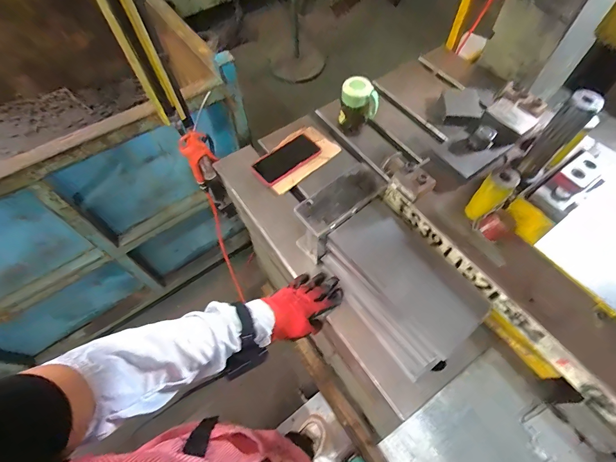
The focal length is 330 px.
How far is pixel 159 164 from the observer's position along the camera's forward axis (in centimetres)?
103.5

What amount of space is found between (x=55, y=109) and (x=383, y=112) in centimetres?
175.5

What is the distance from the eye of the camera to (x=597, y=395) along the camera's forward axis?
445 mm

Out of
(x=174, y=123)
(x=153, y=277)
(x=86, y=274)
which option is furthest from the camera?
(x=153, y=277)

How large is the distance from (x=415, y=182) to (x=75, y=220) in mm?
1012

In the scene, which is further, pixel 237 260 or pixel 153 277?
pixel 237 260

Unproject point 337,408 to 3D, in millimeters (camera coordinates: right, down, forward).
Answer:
(113, 673, 1245)

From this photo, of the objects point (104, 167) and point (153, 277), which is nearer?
point (104, 167)

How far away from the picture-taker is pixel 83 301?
4.193 ft

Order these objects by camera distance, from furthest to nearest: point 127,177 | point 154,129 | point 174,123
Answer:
1. point 127,177
2. point 154,129
3. point 174,123

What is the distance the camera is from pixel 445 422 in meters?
0.53

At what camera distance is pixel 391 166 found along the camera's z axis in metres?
0.60

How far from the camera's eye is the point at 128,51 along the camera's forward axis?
58.9 cm

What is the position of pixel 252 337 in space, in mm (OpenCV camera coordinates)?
(-82, 157, 481)

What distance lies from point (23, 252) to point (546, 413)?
135.9cm

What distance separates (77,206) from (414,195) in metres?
1.01

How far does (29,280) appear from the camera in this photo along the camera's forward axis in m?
1.08

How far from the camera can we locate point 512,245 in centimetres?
52.0

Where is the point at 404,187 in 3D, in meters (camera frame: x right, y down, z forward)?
(0.167, -0.075, 0.567)

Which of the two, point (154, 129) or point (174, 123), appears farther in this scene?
point (154, 129)

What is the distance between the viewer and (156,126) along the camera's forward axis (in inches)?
35.17

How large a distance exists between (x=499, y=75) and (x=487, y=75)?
33 millimetres

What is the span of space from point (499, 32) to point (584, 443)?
911 mm
